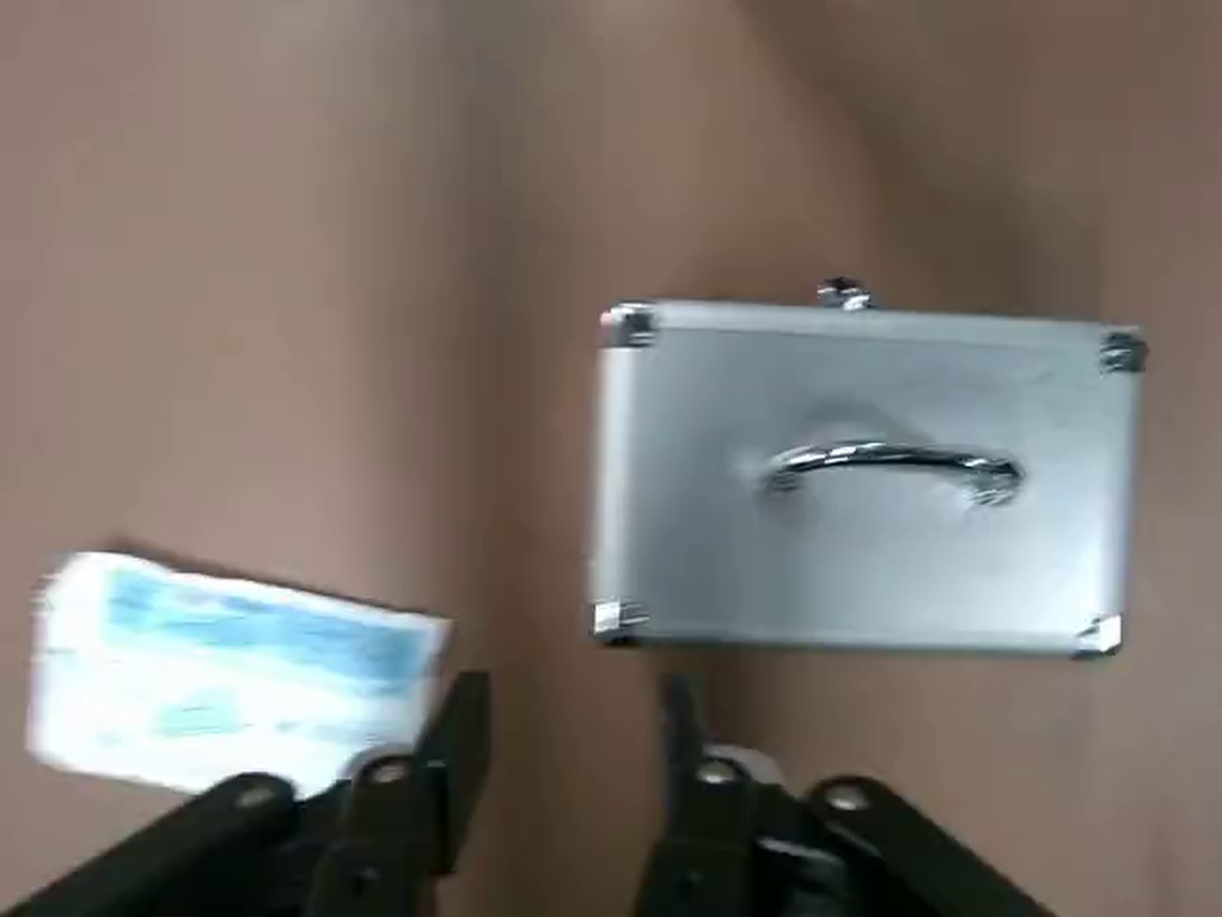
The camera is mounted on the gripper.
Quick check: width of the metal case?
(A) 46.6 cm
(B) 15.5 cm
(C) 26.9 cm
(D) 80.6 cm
(B) 15.5 cm
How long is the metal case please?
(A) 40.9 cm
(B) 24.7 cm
(B) 24.7 cm
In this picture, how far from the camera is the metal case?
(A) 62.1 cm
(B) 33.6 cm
(B) 33.6 cm
